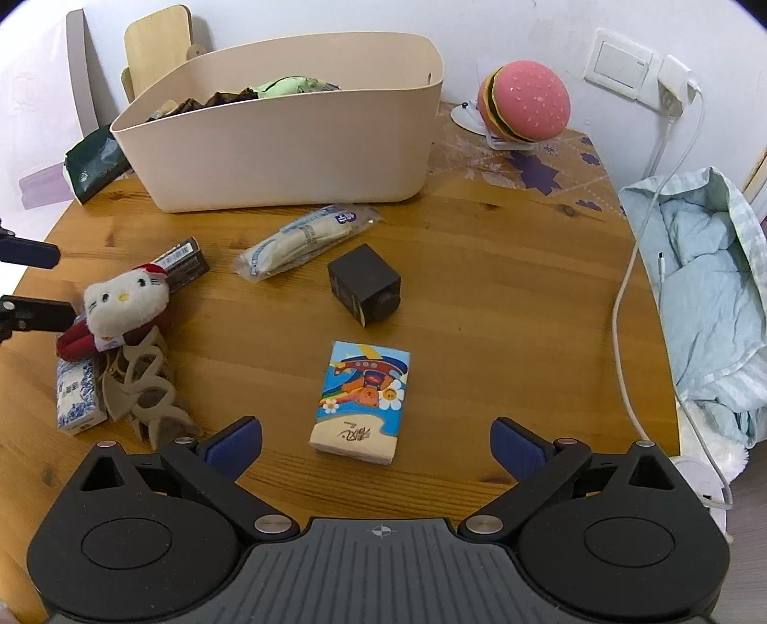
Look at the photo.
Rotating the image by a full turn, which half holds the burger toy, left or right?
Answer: Right
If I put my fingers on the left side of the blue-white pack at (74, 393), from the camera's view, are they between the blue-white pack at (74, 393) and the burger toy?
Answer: No
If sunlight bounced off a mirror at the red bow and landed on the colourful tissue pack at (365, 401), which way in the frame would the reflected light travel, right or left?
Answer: Right
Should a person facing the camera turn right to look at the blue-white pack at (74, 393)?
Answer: Yes
